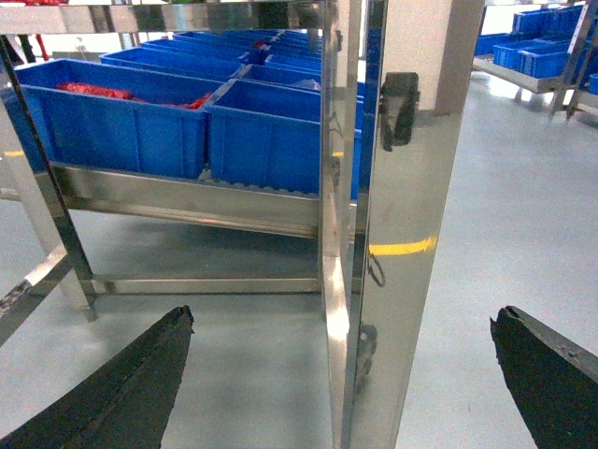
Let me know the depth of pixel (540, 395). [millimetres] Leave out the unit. 81
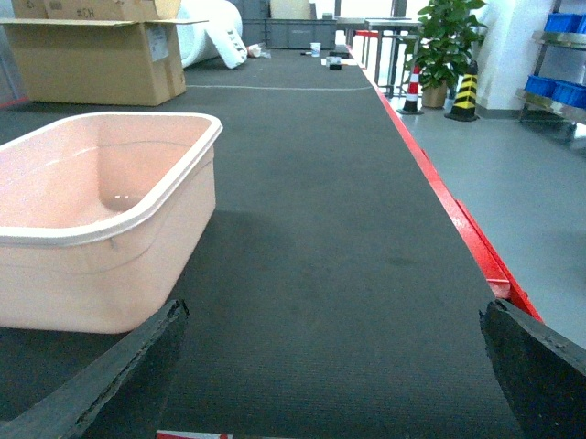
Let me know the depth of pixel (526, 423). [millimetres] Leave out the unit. 82
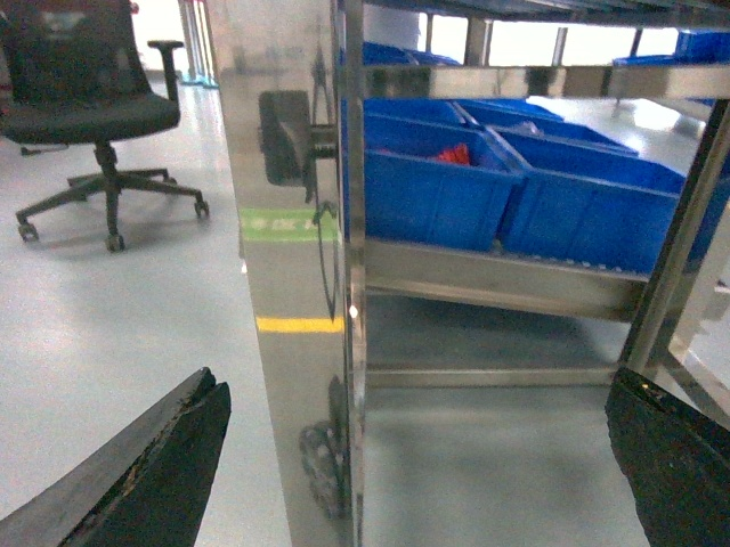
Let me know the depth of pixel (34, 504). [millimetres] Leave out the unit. 64
